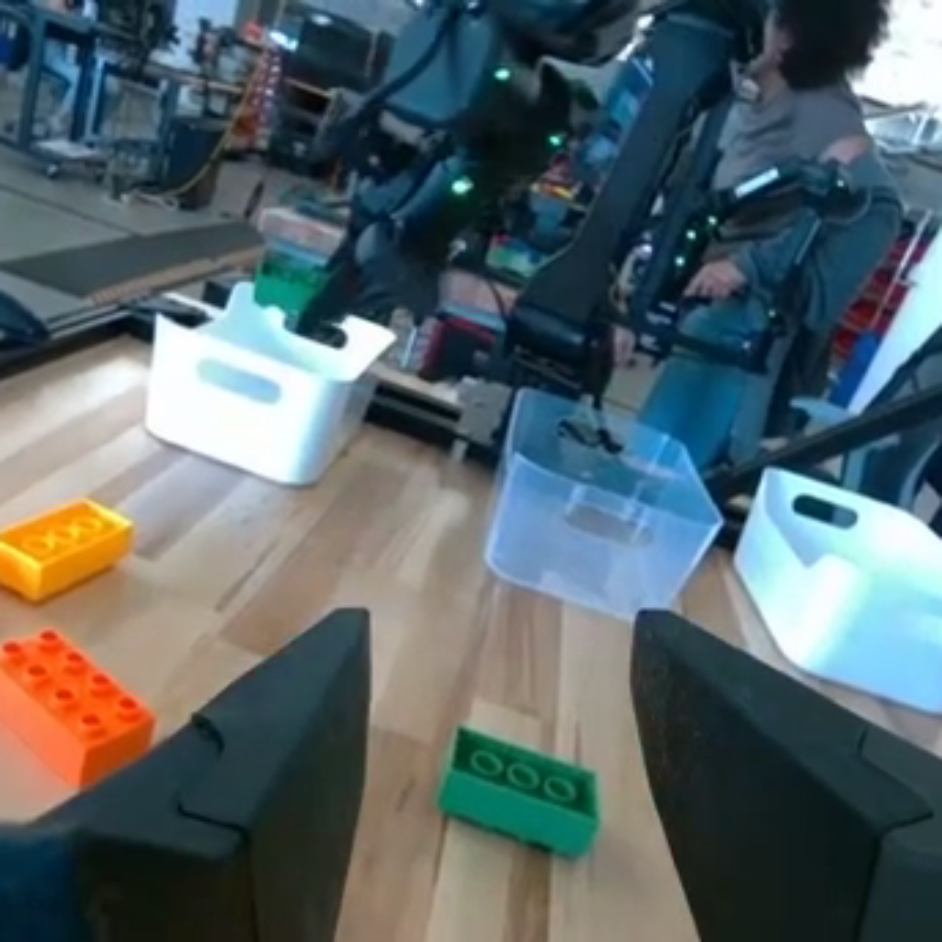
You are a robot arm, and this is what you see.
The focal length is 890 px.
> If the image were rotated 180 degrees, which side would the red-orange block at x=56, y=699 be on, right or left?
right
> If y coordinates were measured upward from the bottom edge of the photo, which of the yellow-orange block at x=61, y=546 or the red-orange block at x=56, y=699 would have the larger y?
the yellow-orange block
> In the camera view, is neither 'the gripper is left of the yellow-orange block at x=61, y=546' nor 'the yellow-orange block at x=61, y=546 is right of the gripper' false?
no
